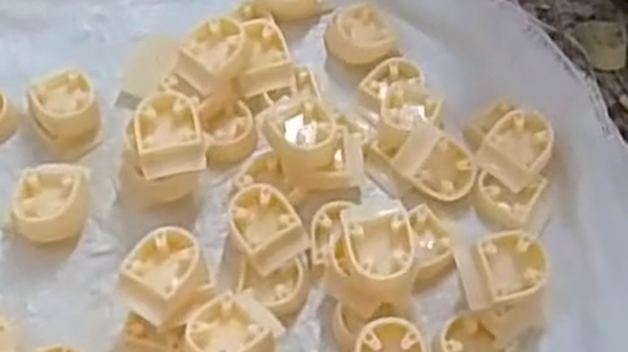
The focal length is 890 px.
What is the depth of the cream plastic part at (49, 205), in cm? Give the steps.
Edges: (49, 164), (49, 247)
True size ≈ 6.3 cm
Size in pixels = 247 − 164 = 83 px
Distance from the camera = focal length × true size ÷ size in pixels = 890 × 6.3 ÷ 83 = 67.6 cm
